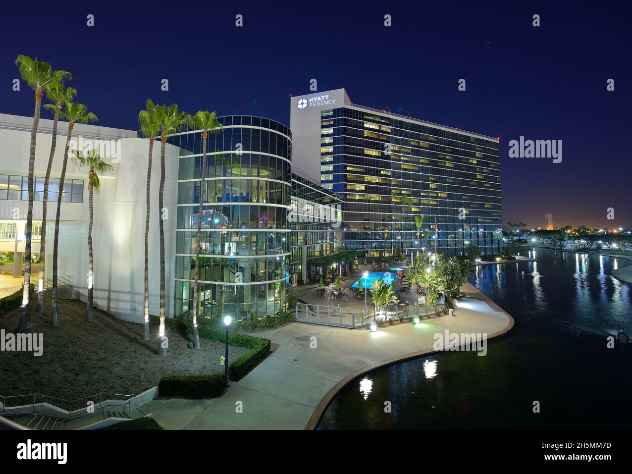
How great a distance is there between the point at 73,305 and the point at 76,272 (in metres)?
4.30

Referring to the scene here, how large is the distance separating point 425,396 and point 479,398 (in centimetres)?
279

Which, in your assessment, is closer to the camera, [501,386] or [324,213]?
[501,386]

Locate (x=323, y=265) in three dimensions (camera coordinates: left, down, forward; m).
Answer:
(-1.09, 4.45, 45.76)

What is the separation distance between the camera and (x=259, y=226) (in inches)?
1015

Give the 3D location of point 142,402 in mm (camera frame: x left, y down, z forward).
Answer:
(7906, 7542, 13298)

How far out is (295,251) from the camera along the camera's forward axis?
40.8 metres

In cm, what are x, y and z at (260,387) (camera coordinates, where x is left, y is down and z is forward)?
(288, 773, 1512)

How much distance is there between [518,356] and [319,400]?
15856 millimetres

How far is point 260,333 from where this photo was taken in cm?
2329

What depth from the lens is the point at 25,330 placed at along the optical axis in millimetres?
16942

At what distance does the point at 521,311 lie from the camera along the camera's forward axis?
1351 inches

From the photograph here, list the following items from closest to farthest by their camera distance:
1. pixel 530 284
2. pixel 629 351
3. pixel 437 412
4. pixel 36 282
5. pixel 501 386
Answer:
1. pixel 437 412
2. pixel 501 386
3. pixel 629 351
4. pixel 36 282
5. pixel 530 284

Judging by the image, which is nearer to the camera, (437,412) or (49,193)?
(437,412)

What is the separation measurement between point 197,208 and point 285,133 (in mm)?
10879

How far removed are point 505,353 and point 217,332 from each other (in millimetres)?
21022

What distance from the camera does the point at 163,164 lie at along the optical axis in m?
19.4

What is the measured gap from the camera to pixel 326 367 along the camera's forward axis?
57.7 feet

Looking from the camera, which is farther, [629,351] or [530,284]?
[530,284]

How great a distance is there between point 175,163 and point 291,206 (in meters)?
13.7

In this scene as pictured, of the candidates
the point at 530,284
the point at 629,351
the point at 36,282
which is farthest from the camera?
the point at 530,284

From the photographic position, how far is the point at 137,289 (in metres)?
24.4

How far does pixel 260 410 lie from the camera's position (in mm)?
12995
